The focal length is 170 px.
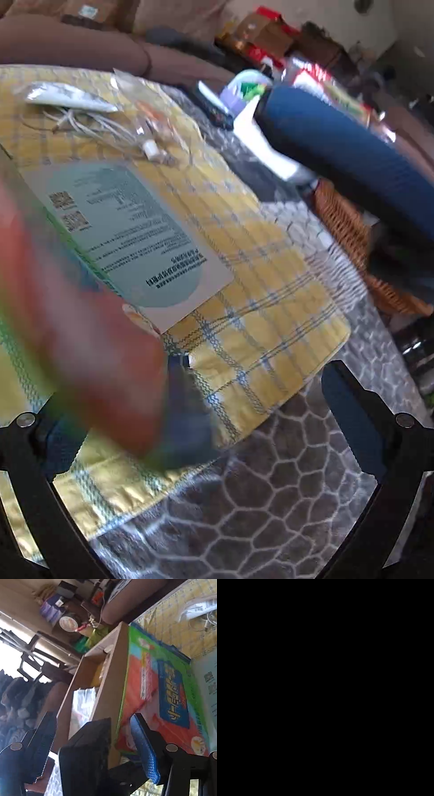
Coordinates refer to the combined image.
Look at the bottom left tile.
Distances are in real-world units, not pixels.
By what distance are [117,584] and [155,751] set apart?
59.74 inches

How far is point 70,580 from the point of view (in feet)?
5.545

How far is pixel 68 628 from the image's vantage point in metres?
1.887

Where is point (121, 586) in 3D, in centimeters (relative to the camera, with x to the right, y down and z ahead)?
(11.5, -76.2, 108.4)

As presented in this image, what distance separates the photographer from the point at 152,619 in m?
0.477

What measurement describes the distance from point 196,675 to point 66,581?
2.075m

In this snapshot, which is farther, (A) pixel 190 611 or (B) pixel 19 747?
(A) pixel 190 611

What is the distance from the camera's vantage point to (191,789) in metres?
0.167

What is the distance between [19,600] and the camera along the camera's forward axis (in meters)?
1.723

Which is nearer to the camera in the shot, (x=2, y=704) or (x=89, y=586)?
(x=2, y=704)

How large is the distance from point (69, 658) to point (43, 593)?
37.12 inches

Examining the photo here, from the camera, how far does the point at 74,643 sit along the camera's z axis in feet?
6.731

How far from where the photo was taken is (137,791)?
0.760 feet

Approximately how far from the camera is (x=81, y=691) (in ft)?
1.445

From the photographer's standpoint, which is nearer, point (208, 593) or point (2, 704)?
point (208, 593)

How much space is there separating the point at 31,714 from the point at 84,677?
744mm

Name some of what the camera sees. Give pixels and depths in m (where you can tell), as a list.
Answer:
- green pack (153, 692)
- cardboard box (96, 687)
- white tube (204, 606): 0.255 m

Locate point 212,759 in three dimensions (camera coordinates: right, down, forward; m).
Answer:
(0.057, 0.040, 0.070)
